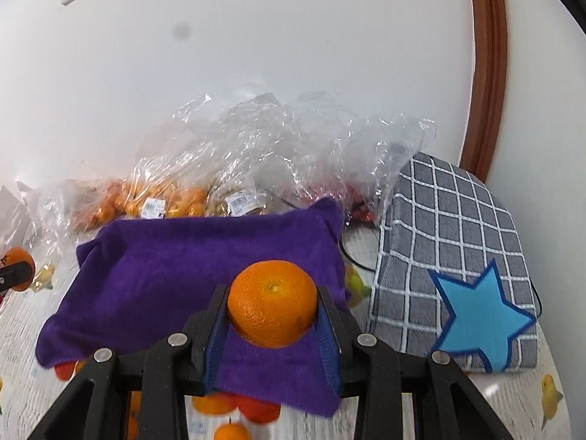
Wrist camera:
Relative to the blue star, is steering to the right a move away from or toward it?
Toward
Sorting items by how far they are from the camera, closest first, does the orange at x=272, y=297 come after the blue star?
No
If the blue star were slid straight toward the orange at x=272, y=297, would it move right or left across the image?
Left
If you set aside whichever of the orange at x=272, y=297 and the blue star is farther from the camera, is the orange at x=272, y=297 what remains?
Yes
